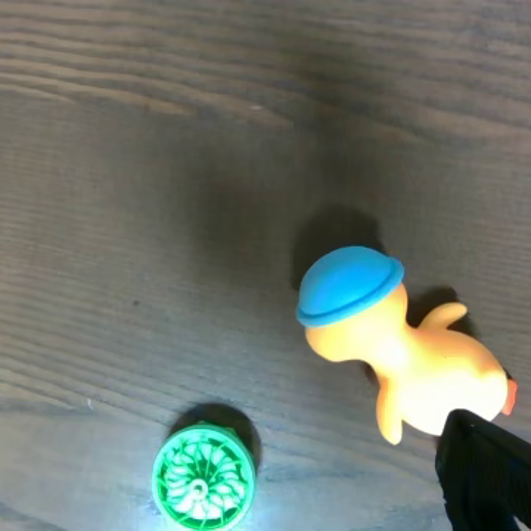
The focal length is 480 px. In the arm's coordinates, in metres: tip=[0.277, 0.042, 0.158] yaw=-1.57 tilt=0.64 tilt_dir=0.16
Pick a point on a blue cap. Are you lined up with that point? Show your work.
Blue cap: at (351, 279)
Going straight down, the gripper lands at: (237, 381)
Gap right in the image ≈ 0.054 m
Gap up in the image ≈ 0.048 m
Image right, in the arm's axes = (cos(yaw), sin(yaw)) = (cos(-1.57), sin(-1.57)) = (0.001, -1.000)
Image up, in the arm's axes = (-sin(yaw), cos(yaw)) = (1.000, 0.001)
Move = gap right · image right + gap up · image up = 0.054 · (0.001, -1.000) + 0.048 · (1.000, 0.001) = (0.048, -0.054) m
New position = tip + move = (0.277, 0.042) + (0.048, -0.054) = (0.325, -0.012) m
Length of the move = √(0.048² + (-0.054)²) = 0.072 m
Lined up (within 0.02 m)? 0.072 ≥ 0.02, so no
